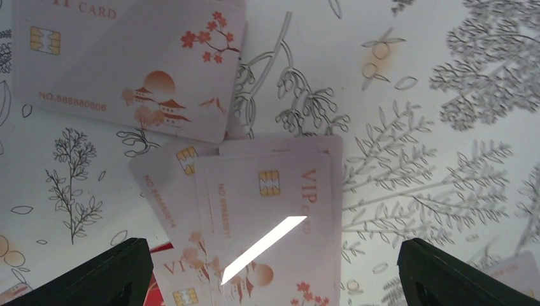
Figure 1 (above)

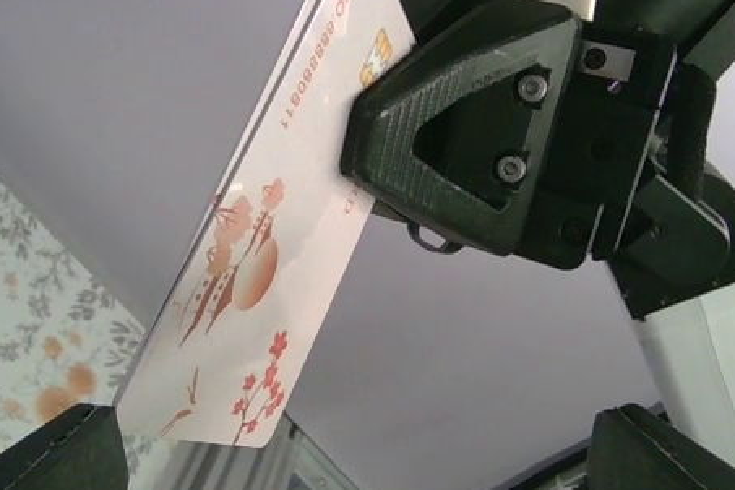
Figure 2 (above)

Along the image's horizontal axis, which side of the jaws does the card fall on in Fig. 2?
left

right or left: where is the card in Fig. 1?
left

